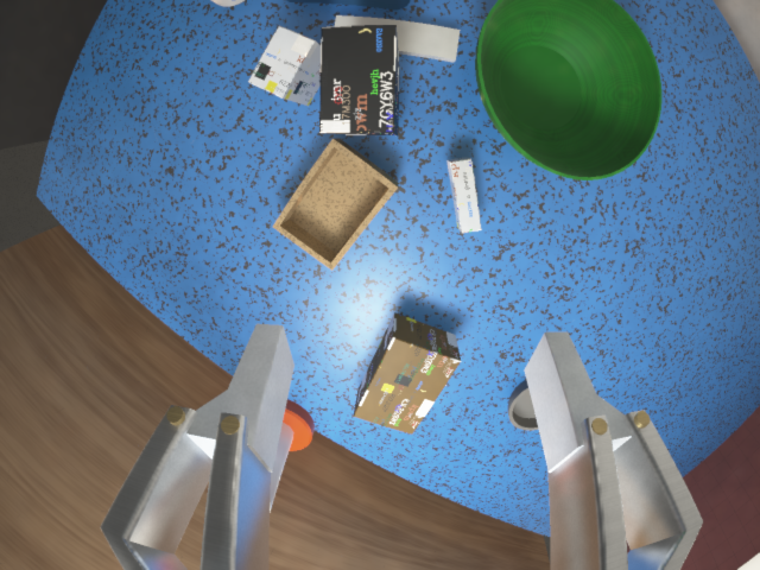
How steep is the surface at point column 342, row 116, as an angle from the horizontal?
0°
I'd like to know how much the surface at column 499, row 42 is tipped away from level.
57°
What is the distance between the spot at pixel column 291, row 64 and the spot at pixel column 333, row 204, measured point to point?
13.5 cm
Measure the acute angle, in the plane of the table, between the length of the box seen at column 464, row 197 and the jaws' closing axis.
77°
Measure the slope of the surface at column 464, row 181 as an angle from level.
0°
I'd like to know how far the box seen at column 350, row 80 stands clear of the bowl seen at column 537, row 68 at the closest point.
5.2 cm
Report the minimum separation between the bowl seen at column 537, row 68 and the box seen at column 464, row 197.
3.6 cm
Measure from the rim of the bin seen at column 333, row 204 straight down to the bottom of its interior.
2.7 cm
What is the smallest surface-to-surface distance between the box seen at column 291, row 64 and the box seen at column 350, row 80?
1.9 cm
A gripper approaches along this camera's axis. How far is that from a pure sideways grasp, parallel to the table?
66°
